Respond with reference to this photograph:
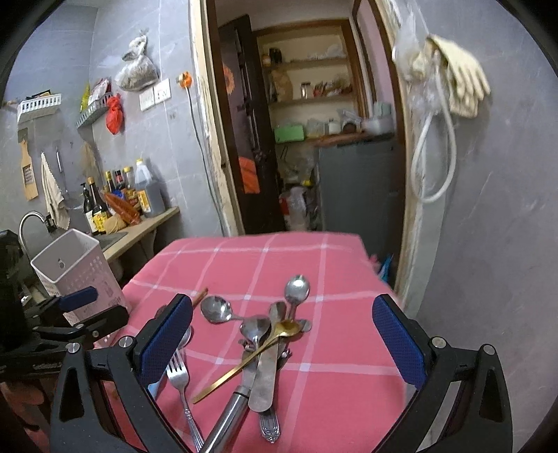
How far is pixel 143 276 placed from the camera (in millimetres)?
391

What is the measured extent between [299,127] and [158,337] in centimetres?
184.0

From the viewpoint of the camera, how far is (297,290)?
278mm

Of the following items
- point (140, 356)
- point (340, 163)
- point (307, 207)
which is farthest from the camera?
point (307, 207)

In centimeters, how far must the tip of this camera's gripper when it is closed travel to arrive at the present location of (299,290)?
15.6

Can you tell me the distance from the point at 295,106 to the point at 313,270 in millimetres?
1909

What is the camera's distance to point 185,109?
64.2 cm

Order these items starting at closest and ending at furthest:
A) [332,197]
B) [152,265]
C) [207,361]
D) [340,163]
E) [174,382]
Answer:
[174,382]
[207,361]
[152,265]
[340,163]
[332,197]

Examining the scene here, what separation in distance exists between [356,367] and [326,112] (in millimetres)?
2033

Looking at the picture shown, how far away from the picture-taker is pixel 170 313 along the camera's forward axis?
84mm

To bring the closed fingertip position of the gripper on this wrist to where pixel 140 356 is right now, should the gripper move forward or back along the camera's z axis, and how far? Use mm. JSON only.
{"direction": "back", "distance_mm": 73}

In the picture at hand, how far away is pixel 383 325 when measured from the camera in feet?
0.30

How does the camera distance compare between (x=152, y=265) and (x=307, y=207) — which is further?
(x=307, y=207)

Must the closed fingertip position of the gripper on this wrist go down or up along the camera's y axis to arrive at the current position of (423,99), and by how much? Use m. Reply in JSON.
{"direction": "up", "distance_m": 0.408}

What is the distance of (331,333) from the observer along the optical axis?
8.32 inches

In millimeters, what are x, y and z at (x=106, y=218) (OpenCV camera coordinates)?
(-755, -71, 703)

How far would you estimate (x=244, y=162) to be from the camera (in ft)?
4.86

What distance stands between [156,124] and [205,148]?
0.26m

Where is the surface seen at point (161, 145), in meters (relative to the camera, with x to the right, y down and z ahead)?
(-0.481, -0.365, 0.719)

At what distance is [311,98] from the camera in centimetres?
161.3

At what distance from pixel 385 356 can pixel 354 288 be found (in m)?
0.11

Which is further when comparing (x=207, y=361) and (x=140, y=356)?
(x=207, y=361)

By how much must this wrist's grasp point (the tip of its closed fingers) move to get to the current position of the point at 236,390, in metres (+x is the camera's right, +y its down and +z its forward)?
(-0.040, 0.103, 0.023)

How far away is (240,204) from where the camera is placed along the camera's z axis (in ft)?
2.88

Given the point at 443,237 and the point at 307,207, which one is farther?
the point at 307,207

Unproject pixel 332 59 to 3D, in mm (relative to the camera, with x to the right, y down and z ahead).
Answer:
(457, -1553, 1380)

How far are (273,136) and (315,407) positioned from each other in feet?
5.67
